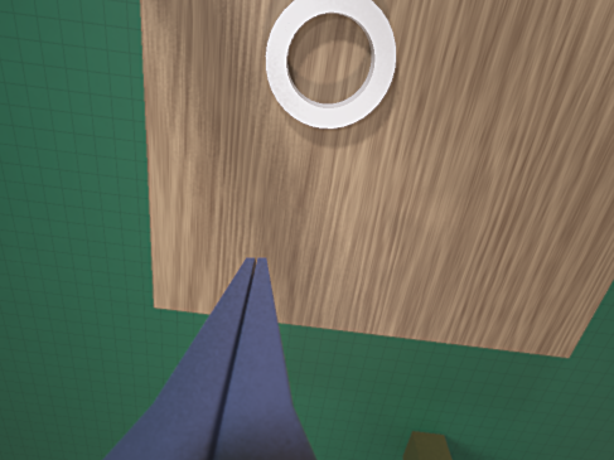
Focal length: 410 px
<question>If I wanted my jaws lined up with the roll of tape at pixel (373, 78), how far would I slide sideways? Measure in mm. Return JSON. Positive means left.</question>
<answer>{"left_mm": -78}</answer>
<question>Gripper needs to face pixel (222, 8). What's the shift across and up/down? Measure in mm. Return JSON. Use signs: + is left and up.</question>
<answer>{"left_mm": 54, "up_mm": 87}</answer>
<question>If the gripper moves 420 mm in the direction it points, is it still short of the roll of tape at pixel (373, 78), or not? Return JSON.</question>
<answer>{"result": false}</answer>
